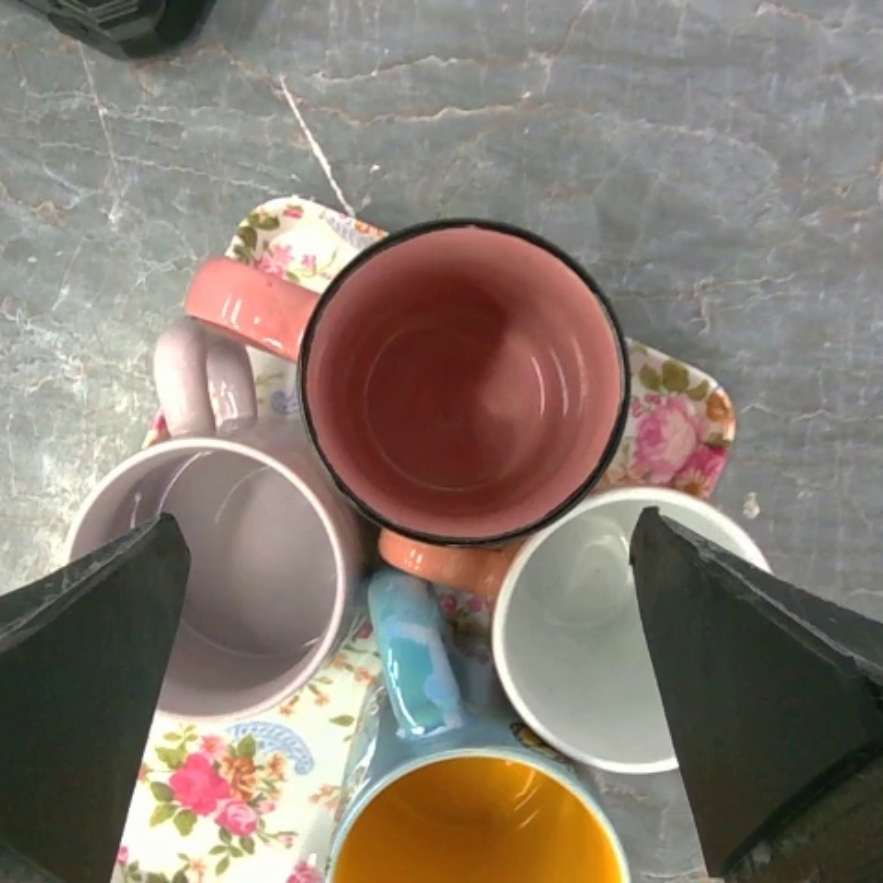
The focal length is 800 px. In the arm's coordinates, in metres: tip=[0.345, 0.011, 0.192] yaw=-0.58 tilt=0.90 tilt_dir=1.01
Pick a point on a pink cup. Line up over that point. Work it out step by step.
Pink cup: at (455, 344)
Where the gripper would land: (415, 507)
Offset right in the picture ~ 0.014 m
Offset up in the picture ~ 0.058 m
Picture right, in the arm's axes = (cos(yaw), sin(yaw)) = (cos(-0.58), sin(-0.58)) = (0.836, -0.548)
Picture up, in the arm's axes = (-sin(yaw), cos(yaw)) = (0.548, 0.836)
Move = offset right * picture right + offset up * picture up = 0.014 * (0.836, -0.548) + 0.058 * (0.548, 0.836) = (0.043, 0.041) m
New position = tip + move = (0.345, 0.011) + (0.043, 0.041) = (0.388, 0.052) m
Length of the move = sqrt(0.043**2 + 0.041**2) = 0.059 m
Lined up before moving (within 0.02 m)? 0.059 >= 0.02, so no
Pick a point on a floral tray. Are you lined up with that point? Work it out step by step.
Floral tray: at (238, 791)
Where the gripper would land: (415, 507)
Offset right in the picture ~ -0.077 m
Offset up in the picture ~ -0.128 m
Picture right, in the arm's axes = (cos(yaw), sin(yaw)) = (cos(-0.58), sin(-0.58)) = (0.836, -0.548)
Picture up, in the arm's axes = (-sin(yaw), cos(yaw)) = (0.548, 0.836)
Move = offset right * picture right + offset up * picture up = -0.077 * (0.836, -0.548) + (-0.128) * (0.548, 0.836) = (-0.135, -0.065) m
New position = tip + move = (0.345, 0.011) + (-0.135, -0.065) = (0.210, -0.054) m
Length of the move = sqrt((-0.135)**2 + (-0.065)**2) = 0.150 m
Lined up (within 0.02 m)? 0.150 >= 0.02, so no
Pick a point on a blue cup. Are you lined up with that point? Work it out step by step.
Blue cup: at (466, 808)
Where the gripper would land: (415, 507)
Offset right in the picture ~ 0.018 m
Offset up in the picture ~ -0.127 m
Picture right, in the arm's axes = (cos(yaw), sin(yaw)) = (cos(-0.58), sin(-0.58)) = (0.836, -0.548)
Picture up, in the arm's axes = (-sin(yaw), cos(yaw)) = (0.548, 0.836)
Move = offset right * picture right + offset up * picture up = 0.018 * (0.836, -0.548) + (-0.127) * (0.548, 0.836) = (-0.055, -0.116) m
New position = tip + move = (0.345, 0.011) + (-0.055, -0.116) = (0.290, -0.105) m
Length of the move = sqrt((-0.055)**2 + (-0.116)**2) = 0.128 m
Lined up (within 0.02 m)? 0.128 >= 0.02, so no
